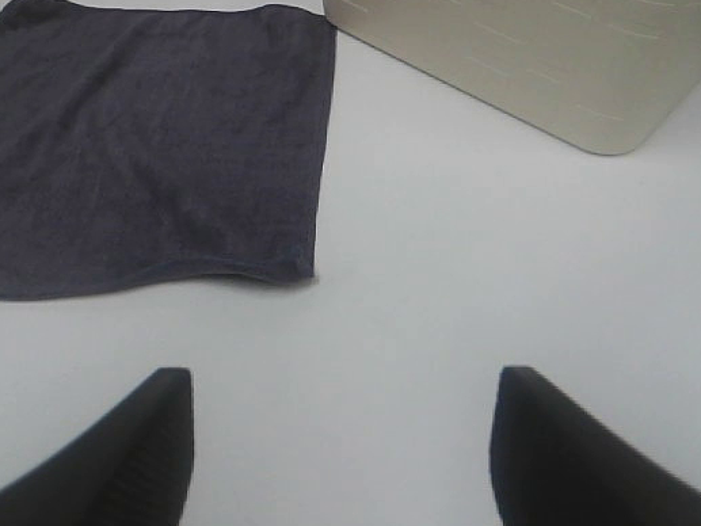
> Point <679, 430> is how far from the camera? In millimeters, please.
The camera is 384 mm from point <679, 430>.
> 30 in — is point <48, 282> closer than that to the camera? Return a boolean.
true
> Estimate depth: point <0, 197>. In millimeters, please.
Somewhere near 497 mm.
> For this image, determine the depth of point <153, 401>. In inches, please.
The depth is 4.0 in.
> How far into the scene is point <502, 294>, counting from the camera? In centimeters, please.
Roughly 44.2 cm.
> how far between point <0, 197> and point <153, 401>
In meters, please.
About 0.462 m, straight-line.
